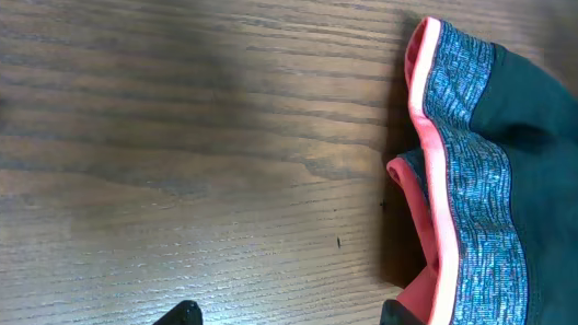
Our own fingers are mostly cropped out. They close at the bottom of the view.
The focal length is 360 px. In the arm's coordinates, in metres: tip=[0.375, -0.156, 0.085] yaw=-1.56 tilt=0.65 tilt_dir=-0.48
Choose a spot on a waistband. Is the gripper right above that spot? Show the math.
Waistband: pixel (474, 183)
Spot straight below the gripper: (219, 276)
Offset right in the picture ≈ 0.114 m
Offset up in the picture ≈ 0.049 m
Picture right, in the arm's axes = (cos(yaw), sin(yaw)) = (cos(-1.56), sin(-1.56)) = (0.011, -1.000)
Picture up, in the arm's axes = (-sin(yaw), cos(yaw)) = (1.000, 0.011)
Move = offset right × picture right + offset up × picture up = 0.114 × (0.011, -1.000) + 0.049 × (1.000, 0.011) = (0.050, -0.113) m
New position = tip + move = (0.375, -0.156) + (0.050, -0.113) = (0.425, -0.269) m
Distance to move = √(0.050² + (-0.113)²) = 0.124 m
Lined up (within 0.02 m)? 0.124 ≥ 0.02, so no
